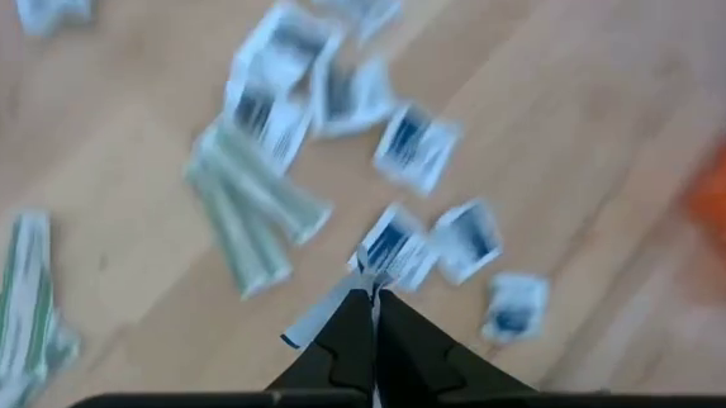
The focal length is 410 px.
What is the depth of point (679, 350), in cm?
32.4
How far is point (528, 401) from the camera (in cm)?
3.5
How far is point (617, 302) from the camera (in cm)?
31.2
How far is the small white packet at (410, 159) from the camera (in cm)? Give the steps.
Real span ≈ 5.0 cm
Opposite edges: (399, 182), (431, 119)
Span in pixels = sqrt((431 - 399)^2 + (182 - 119)^2) = 71 px
Distance = focal length * real span / span in pixels = 410 * 5.0 / 71 = 28.9 cm
